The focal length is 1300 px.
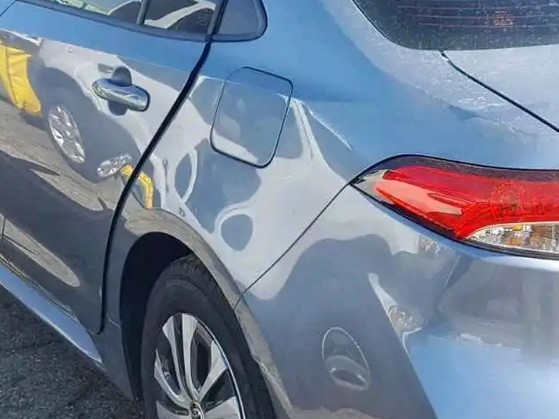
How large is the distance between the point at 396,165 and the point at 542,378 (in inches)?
17.6

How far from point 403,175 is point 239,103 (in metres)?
0.52

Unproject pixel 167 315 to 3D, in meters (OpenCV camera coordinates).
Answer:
(-0.25, 0.24, 3.00)

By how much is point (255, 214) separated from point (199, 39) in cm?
50

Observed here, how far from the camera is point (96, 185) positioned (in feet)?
10.4

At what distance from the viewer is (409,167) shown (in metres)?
2.27

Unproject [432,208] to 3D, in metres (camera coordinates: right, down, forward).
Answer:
(0.26, 0.00, 2.22)

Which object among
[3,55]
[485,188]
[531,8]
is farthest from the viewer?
[3,55]

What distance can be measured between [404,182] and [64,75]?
133 centimetres

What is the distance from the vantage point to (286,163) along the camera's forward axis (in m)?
2.51

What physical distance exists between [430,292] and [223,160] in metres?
0.64

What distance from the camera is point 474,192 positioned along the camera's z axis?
2.17 meters

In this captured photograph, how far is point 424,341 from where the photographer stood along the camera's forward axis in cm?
223

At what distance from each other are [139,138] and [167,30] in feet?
0.84

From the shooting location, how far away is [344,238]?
236 cm

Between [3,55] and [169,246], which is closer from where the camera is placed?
[169,246]

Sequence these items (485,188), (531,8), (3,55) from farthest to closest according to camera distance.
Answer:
(3,55), (531,8), (485,188)

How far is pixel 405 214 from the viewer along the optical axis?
89.0 inches

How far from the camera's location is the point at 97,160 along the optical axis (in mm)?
3166

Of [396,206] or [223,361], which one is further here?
[223,361]

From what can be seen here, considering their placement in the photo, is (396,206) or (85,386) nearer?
(396,206)

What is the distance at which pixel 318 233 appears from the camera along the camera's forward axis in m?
2.42

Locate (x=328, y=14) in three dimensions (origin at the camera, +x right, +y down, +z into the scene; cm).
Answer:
(10, -39, 258)
